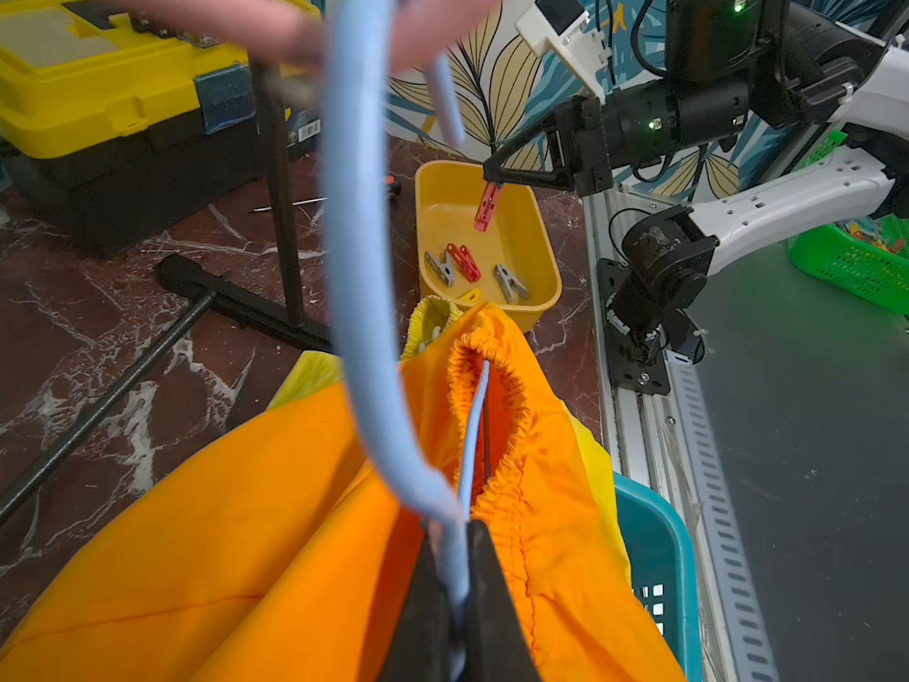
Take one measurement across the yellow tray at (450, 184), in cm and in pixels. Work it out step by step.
True size ≈ 16.9 cm
Edges: (418, 248), (549, 243)
Size in the image = sqrt((549 - 418)^2 + (248 - 243)^2) = 131 px
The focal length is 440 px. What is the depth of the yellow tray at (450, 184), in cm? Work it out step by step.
Distance = focal length * true size / size in the image = 440 * 16.9 / 131 = 56.8 cm
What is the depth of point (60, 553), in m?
0.30
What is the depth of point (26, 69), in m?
0.35
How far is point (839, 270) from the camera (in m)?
0.69
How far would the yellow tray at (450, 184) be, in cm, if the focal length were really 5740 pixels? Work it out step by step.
Distance = focal length * true size / size in the image = 5740 * 16.9 / 131 = 740.5 cm
